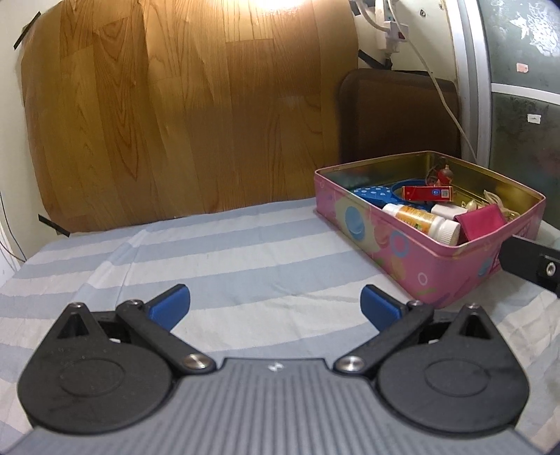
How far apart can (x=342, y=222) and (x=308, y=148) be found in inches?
8.56

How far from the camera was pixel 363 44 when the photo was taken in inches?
16.95

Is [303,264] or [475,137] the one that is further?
[475,137]

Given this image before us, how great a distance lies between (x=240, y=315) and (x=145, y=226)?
0.353m

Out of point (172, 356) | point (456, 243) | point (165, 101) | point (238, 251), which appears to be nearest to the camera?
point (172, 356)

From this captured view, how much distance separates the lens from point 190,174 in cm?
49.2

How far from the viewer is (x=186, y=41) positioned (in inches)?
14.51

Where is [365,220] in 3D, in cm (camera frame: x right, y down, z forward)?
(11.0, -0.7, 29.9)

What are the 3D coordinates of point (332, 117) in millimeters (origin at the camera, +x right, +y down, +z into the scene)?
(121, -222, 495)

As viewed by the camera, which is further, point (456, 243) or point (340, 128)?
point (340, 128)

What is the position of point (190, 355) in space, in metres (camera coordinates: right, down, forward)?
(-0.023, 0.036, 0.064)

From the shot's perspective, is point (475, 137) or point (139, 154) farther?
point (475, 137)

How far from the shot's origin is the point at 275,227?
41.9cm

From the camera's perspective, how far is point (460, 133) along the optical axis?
21.47 inches

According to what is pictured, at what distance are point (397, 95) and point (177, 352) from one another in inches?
23.23

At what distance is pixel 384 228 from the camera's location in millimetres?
264

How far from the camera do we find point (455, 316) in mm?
76

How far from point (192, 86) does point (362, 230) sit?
0.377 m

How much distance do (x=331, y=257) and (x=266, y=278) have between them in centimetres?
8.7

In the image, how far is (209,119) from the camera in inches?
17.62

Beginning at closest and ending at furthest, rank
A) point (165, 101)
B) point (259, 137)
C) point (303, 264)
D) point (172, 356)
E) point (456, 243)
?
point (172, 356) < point (456, 243) < point (303, 264) < point (165, 101) < point (259, 137)

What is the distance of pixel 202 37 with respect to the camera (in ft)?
1.213

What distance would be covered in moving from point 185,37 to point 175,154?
0.230 m
